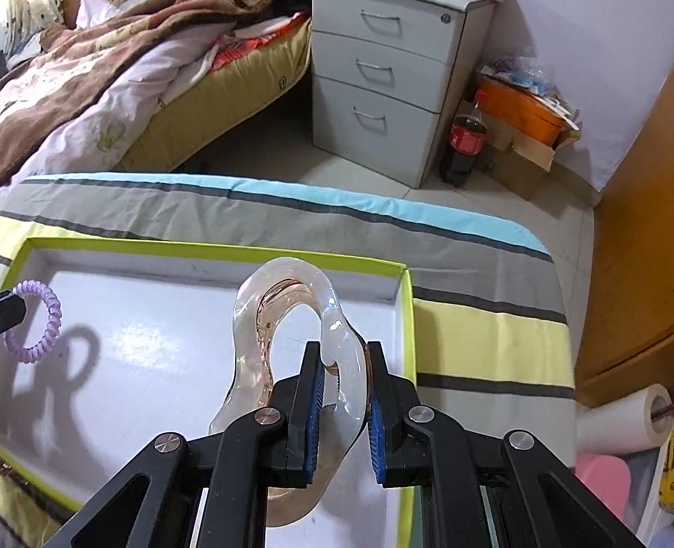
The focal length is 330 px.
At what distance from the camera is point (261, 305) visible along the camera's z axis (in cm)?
11.0

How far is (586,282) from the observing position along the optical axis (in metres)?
0.80

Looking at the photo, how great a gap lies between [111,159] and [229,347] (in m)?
0.51

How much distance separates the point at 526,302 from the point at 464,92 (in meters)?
0.91

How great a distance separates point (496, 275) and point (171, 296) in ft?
0.69

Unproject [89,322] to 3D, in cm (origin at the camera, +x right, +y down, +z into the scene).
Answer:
(-16.3, 3.2, 16.8)

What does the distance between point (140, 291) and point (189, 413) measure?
8.6 cm

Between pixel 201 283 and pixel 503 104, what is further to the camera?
pixel 503 104

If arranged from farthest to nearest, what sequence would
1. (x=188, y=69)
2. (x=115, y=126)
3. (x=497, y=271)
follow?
(x=188, y=69)
(x=115, y=126)
(x=497, y=271)

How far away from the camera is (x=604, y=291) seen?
0.67 meters

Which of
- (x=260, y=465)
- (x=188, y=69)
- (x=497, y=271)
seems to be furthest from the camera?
(x=188, y=69)

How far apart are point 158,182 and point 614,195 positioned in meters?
1.26

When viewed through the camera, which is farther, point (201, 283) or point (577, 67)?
point (577, 67)

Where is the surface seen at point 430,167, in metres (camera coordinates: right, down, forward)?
(0.288, -0.327, 0.941)

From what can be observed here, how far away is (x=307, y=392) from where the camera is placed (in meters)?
0.09

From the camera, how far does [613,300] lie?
594mm

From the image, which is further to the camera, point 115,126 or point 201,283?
point 115,126

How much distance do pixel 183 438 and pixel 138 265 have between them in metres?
0.16

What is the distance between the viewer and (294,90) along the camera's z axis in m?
0.91

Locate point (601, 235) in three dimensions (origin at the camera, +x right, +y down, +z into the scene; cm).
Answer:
(89.1, -12.7, 82.9)

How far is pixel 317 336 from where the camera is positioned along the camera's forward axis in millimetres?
176

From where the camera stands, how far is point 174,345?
16.7 cm

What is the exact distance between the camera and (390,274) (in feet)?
0.56
